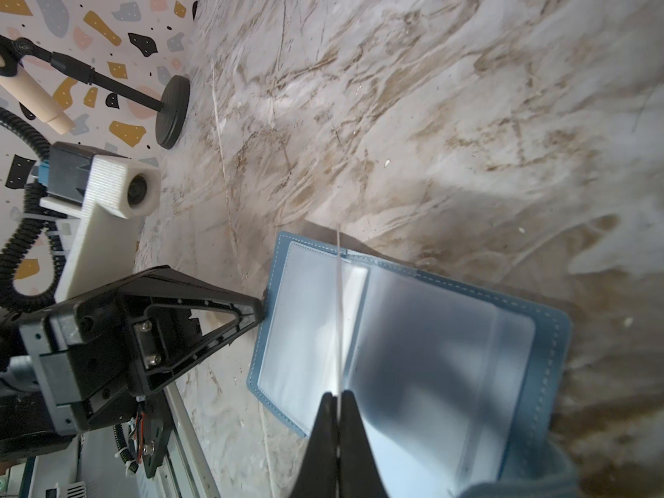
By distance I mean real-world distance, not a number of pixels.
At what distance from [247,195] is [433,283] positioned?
19.9 cm

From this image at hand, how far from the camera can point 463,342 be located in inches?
4.40

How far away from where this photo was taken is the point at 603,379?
0.283 ft

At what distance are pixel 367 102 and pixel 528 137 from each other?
3.79 inches

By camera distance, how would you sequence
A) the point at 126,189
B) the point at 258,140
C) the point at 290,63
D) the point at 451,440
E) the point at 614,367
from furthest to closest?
the point at 258,140
the point at 290,63
the point at 126,189
the point at 451,440
the point at 614,367

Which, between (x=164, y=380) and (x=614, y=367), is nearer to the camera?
(x=614, y=367)

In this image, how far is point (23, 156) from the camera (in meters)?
0.467

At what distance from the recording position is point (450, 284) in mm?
120

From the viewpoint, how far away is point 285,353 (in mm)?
181

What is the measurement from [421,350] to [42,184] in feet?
0.756

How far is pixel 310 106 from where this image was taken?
0.709 feet

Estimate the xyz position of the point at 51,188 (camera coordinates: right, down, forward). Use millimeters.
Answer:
(-158, -32, 160)

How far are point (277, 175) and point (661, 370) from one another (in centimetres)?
22.9

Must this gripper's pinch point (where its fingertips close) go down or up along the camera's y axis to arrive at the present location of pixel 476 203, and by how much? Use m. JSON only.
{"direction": "up", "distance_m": 0.069}

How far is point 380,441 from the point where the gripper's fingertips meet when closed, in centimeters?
5.3

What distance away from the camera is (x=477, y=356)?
107mm

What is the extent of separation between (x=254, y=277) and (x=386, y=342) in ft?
0.455

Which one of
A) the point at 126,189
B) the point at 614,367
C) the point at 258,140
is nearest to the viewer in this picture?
the point at 614,367

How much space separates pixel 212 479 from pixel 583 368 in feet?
0.928

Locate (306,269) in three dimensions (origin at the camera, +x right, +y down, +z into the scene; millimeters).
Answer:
(-16, 12, 177)

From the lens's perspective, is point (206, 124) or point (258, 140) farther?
point (206, 124)

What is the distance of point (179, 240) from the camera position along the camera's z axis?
0.381 meters

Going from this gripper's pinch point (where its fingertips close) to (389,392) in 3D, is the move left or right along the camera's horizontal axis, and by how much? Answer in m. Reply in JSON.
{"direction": "right", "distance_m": 0.024}

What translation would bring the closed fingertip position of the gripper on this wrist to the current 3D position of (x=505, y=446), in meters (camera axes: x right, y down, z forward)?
(0.059, 0.015, 0.003)

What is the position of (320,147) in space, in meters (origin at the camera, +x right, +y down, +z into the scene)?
(-0.008, -0.068, 0.201)

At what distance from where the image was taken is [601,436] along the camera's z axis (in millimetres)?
85

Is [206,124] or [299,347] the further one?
[206,124]
